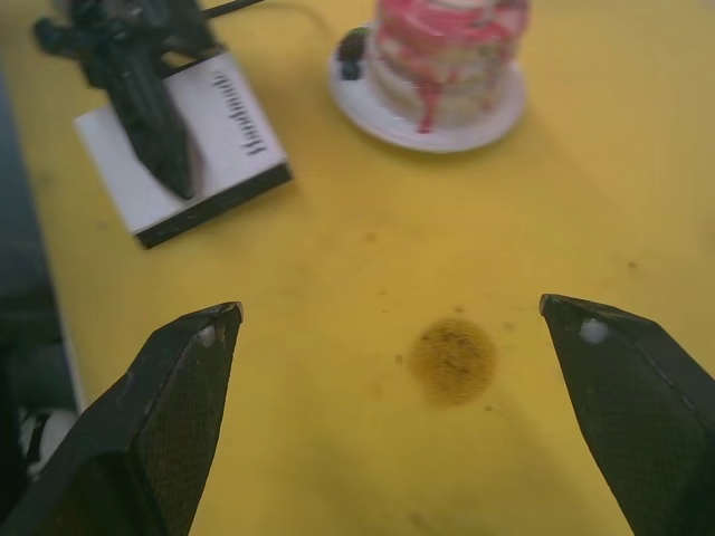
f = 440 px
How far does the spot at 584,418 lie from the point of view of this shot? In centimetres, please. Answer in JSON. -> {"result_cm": 8.4}
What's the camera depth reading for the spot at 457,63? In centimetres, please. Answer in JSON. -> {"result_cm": 21.4}
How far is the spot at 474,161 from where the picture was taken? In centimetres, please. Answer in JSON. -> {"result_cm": 25.4}
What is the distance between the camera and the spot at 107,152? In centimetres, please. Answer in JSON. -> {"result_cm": 21.0}
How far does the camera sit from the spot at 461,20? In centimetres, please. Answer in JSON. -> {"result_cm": 20.3}
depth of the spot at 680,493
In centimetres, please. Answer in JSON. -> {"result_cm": 6.2}
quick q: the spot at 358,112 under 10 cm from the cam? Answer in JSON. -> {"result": false}
